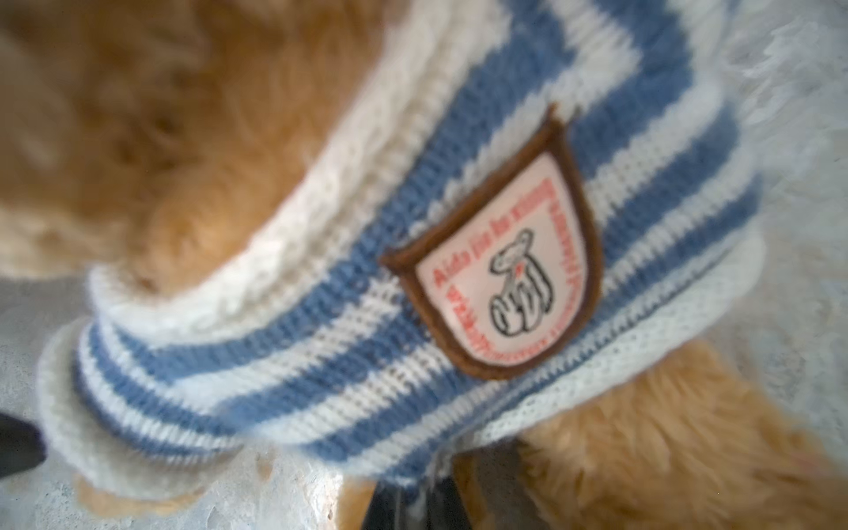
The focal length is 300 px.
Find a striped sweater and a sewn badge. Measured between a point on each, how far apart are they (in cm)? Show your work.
Striped sweater: at (296, 354), depth ≈ 5.4 cm
Sewn badge: at (499, 274), depth ≈ 5.5 cm
Offset across the image ≈ 3.9 cm
Depth offset = 5.5 - 5.4 = 0.1 cm
Distance = √(offset across the image² + depth offset²) = √(3.9² + 0.1²) = 3.9 cm
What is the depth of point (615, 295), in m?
0.062
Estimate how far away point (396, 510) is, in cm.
6.6
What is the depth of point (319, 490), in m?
0.134
